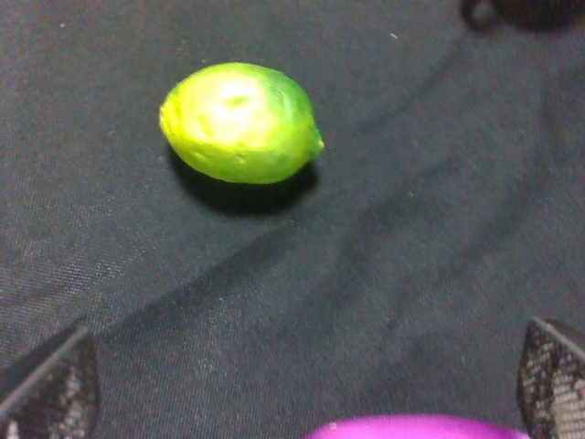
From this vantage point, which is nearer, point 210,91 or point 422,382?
point 210,91

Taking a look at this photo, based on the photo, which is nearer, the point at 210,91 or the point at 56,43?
the point at 210,91

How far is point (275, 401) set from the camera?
12.77 inches

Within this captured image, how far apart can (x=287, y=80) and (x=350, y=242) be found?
106mm

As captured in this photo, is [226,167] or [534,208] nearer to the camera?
[226,167]

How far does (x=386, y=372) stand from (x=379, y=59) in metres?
0.20

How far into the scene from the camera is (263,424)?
1.056 feet

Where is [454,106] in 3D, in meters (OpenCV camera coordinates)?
(0.105, -0.074, 0.365)

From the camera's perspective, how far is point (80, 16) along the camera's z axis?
1.106 ft

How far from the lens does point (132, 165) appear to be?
0.33m

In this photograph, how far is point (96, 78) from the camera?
0.33 m

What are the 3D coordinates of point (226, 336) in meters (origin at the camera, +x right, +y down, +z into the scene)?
(-0.040, 0.068, 0.325)

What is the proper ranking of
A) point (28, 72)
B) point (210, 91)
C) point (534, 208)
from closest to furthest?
point (210, 91)
point (28, 72)
point (534, 208)

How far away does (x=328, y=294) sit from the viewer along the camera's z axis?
33.7cm

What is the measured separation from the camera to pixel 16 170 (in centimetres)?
32.0

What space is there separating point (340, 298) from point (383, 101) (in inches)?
5.09

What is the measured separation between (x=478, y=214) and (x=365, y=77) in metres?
0.11

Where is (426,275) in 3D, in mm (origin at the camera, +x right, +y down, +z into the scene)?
(82, 35, 347)

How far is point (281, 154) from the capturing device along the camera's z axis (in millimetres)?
291

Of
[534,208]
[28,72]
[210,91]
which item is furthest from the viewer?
[534,208]

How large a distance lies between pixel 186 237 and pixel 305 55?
13.7 centimetres

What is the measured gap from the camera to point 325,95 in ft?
1.16

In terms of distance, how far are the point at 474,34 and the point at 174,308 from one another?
263 mm
